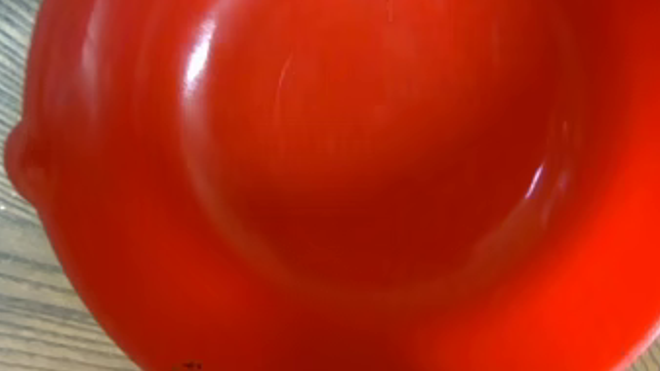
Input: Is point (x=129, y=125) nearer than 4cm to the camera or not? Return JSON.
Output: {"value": false}
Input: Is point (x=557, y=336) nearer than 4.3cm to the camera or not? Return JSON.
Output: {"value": false}
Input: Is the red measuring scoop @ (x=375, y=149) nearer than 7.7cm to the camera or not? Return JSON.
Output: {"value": false}
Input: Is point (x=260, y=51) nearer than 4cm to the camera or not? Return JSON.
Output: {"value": false}
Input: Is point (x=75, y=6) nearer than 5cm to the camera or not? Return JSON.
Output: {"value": false}
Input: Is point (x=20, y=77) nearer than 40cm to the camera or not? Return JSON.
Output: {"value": true}
